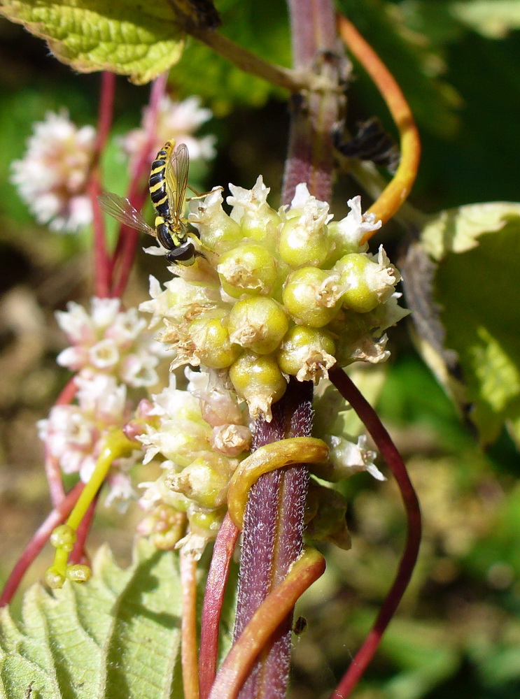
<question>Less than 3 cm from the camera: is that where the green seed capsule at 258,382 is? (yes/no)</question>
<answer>No.</answer>
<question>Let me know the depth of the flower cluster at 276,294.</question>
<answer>Approximately 6.8 cm.</answer>
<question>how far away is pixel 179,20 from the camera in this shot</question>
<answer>Approximately 8.5 cm.</answer>
